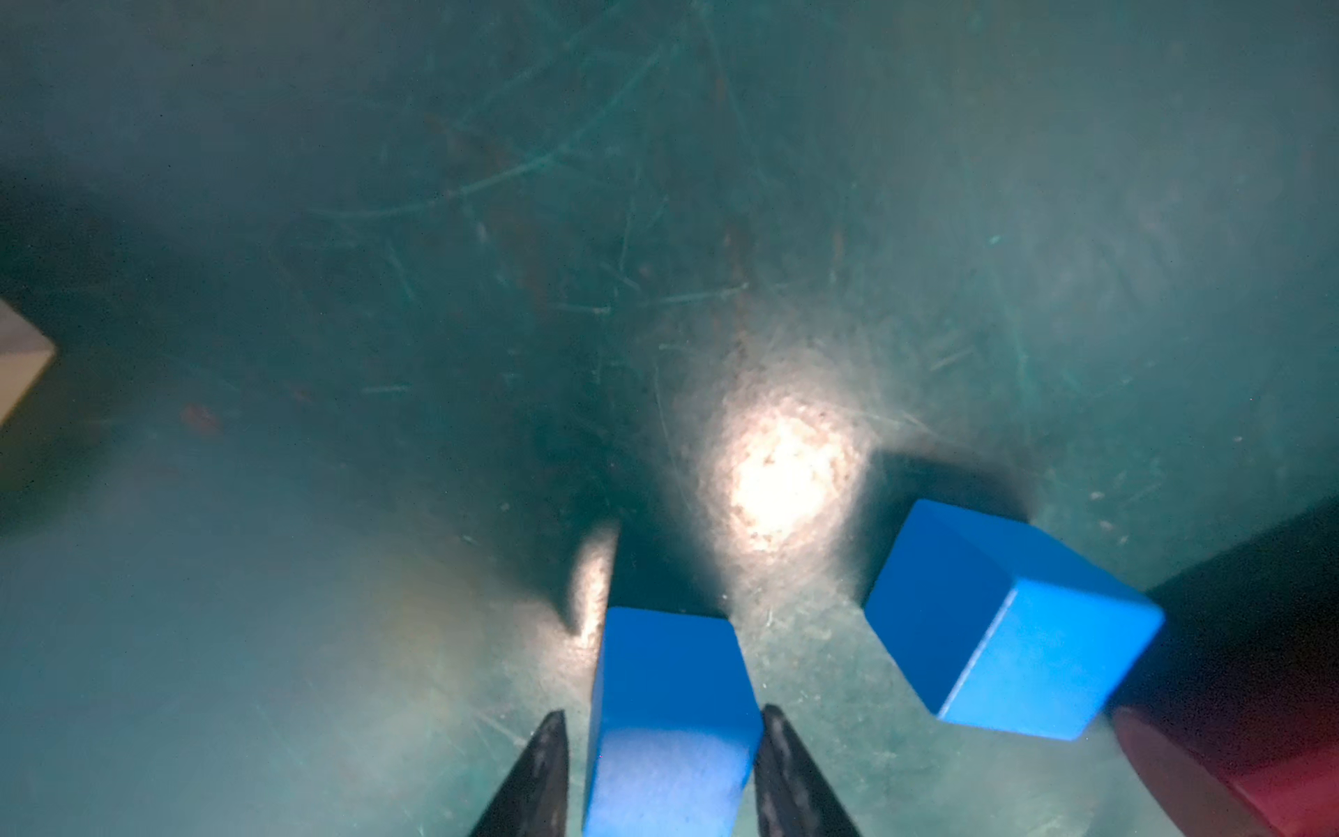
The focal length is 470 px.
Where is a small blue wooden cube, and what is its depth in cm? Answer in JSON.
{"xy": [1015, 635], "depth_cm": 8.2}
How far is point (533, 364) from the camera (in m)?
0.087
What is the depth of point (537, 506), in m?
0.098
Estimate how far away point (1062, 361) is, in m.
0.093
